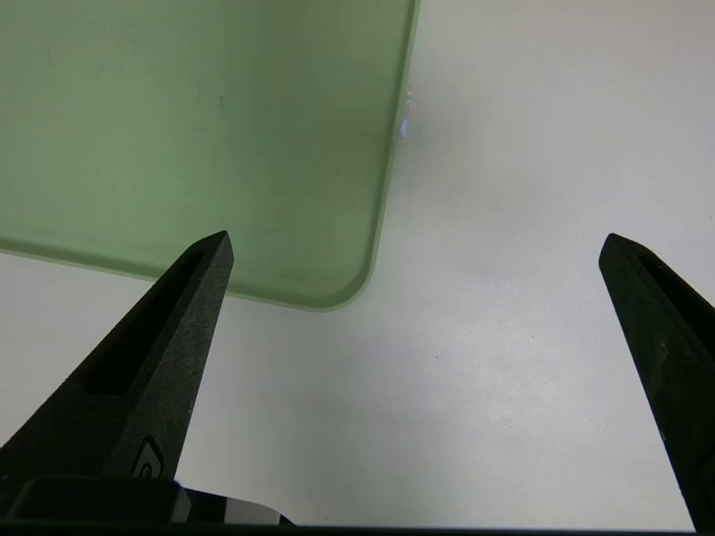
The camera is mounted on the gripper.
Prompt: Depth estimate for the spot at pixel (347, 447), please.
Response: 31.3 cm.

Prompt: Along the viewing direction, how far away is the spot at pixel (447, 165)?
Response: 28.7 cm.

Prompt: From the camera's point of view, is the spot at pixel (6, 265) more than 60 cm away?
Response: No.

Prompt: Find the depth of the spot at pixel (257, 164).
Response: 29.8 cm.

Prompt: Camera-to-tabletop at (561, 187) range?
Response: 28.1 cm.

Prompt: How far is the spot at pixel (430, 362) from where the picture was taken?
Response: 30.1 cm.

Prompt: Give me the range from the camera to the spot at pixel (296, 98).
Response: 29.1 cm.

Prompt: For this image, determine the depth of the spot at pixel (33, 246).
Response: 32.0 cm.

